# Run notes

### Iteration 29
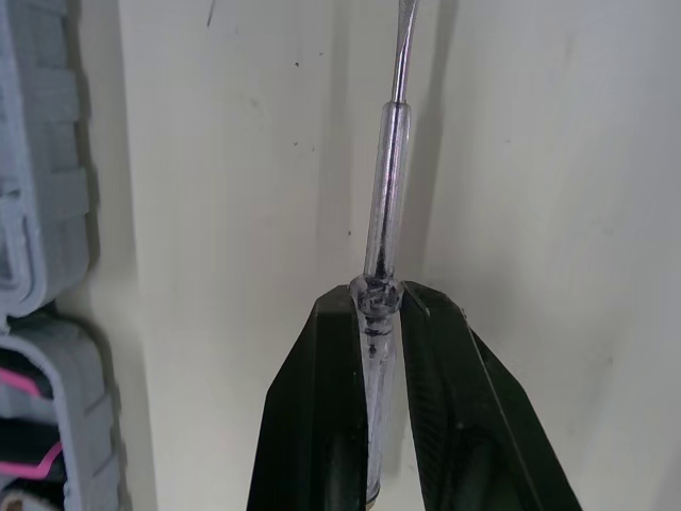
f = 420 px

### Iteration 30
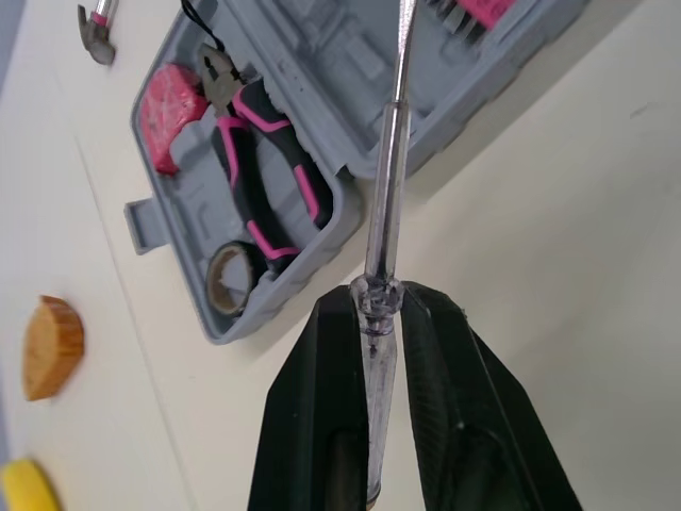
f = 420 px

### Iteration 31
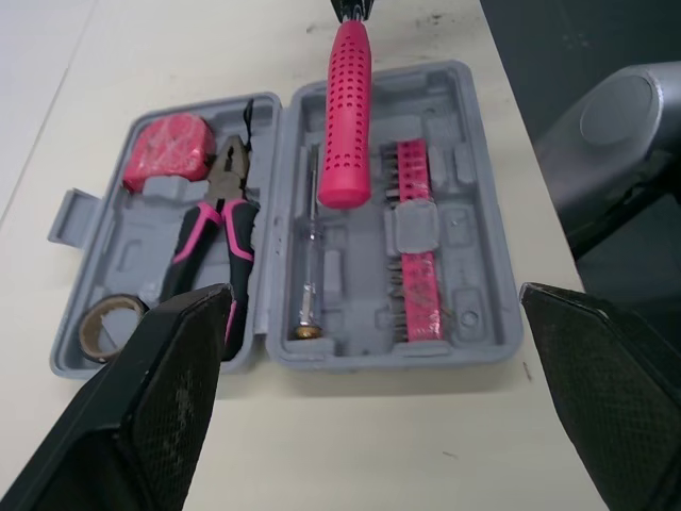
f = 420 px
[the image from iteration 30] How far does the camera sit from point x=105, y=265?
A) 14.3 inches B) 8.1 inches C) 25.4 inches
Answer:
A) 14.3 inches
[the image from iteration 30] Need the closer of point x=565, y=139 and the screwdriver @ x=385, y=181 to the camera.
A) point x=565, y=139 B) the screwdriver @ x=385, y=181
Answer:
B) the screwdriver @ x=385, y=181
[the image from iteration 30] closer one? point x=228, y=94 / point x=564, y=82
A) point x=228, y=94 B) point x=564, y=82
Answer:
B) point x=564, y=82
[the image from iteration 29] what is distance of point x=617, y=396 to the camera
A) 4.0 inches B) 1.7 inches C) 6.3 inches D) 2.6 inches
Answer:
A) 4.0 inches
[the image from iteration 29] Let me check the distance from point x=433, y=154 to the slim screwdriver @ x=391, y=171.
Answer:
0.4 inches
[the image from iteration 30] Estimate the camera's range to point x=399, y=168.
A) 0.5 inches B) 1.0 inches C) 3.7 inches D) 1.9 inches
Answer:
C) 3.7 inches
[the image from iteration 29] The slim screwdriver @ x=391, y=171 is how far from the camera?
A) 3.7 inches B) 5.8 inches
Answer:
A) 3.7 inches
